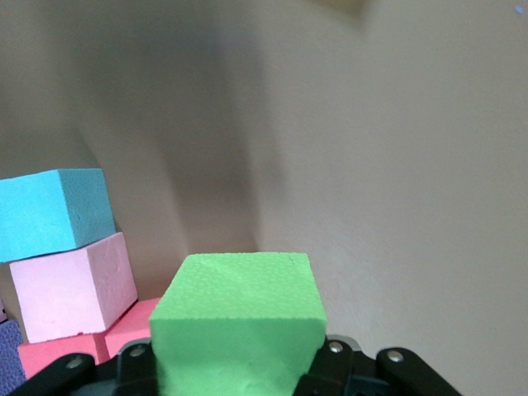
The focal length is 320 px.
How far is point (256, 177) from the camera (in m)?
0.281
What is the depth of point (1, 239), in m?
0.229
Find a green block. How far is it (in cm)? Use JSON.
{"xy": [237, 327], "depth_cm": 10.4}
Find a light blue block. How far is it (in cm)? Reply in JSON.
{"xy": [54, 214], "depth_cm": 22.7}
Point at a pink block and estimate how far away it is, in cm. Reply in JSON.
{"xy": [72, 288], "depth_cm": 23.3}
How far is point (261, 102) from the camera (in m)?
0.274
